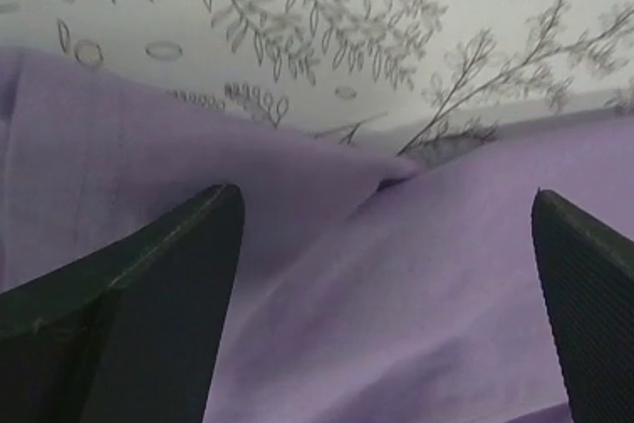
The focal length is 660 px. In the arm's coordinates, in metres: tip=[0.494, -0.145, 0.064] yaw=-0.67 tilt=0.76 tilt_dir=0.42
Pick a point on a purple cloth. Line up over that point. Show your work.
Purple cloth: pixel (388, 386)
Going straight down, the gripper lands at: (345, 173)
Error right in the image: about 0.012 m
Error up in the image: about -0.065 m
Image right, in the arm's axes = (cos(yaw), sin(yaw)) = (cos(-0.67), sin(-0.67)) = (0.784, -0.621)
Image up, in the arm's axes = (-sin(yaw), cos(yaw)) = (0.621, 0.784)
Move = error right * image right + error up * image up = 0.012 * (0.784, -0.621) + (-0.065) * (0.621, 0.784) = (-0.031, -0.058) m
New position = tip + move = (0.494, -0.145) + (-0.031, -0.058) = (0.463, -0.203) m
Distance to move = sqrt((-0.031)^2 + (-0.058)^2) = 0.066 m
Lined up before moving (within 0.02 m)? 0.066 >= 0.02, so no
